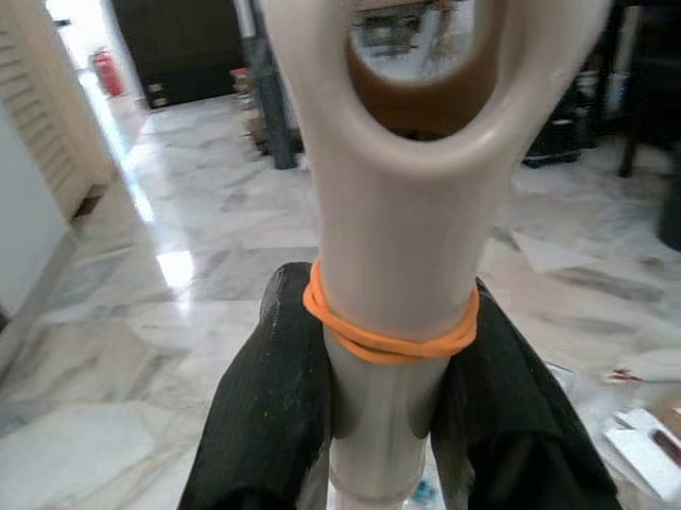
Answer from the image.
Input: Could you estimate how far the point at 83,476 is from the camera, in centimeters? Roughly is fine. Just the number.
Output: 91
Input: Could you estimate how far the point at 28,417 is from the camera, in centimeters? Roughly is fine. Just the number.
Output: 105
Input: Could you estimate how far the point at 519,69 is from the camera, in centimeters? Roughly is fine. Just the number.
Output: 6
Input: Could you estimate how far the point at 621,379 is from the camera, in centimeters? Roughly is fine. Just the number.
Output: 93
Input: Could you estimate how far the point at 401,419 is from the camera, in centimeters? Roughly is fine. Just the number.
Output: 7
